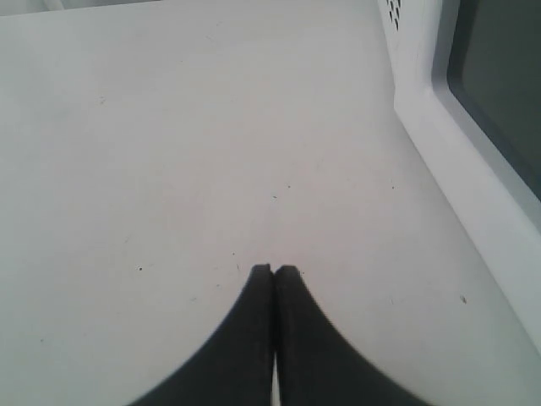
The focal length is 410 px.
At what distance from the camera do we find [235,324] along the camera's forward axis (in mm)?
84

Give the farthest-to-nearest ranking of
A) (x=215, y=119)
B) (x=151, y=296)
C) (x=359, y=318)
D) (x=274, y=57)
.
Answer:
(x=274, y=57)
(x=215, y=119)
(x=151, y=296)
(x=359, y=318)

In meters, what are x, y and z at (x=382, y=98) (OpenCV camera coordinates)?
(0.114, -0.086, 0.418)

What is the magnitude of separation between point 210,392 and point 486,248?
24.5cm

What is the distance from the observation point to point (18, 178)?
14.99 inches

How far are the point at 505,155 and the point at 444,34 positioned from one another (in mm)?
103

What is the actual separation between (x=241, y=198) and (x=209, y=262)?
0.213ft

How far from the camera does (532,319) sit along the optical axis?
0.22m

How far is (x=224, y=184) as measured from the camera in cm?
34.6

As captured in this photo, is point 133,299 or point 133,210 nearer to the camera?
point 133,299

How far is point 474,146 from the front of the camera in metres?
0.25

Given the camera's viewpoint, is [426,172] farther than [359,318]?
Yes

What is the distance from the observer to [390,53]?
0.45 m

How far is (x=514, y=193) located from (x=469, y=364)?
0.306ft

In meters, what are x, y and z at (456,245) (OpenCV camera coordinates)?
(0.124, 0.041, 0.277)

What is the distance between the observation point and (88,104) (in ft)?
1.54

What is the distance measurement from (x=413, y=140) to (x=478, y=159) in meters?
0.11

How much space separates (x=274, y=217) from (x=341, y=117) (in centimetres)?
14.2

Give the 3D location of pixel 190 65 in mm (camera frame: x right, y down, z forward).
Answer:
(-97, -147, 518)

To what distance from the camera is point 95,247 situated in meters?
0.31

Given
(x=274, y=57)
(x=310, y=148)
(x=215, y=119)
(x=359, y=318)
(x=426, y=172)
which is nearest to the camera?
(x=359, y=318)

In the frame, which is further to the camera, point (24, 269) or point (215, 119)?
point (215, 119)

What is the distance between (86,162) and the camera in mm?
389
